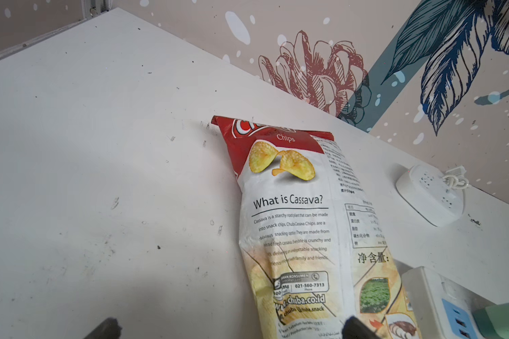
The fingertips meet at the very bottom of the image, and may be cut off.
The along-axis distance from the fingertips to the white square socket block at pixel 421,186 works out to 27.9 cm.
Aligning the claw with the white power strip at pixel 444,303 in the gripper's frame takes 22.8 cm to the right and 11.3 cm down.
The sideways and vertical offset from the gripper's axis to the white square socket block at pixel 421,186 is 32.1 cm to the right and 6.6 cm down.
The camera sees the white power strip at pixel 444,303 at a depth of 24.0 cm.
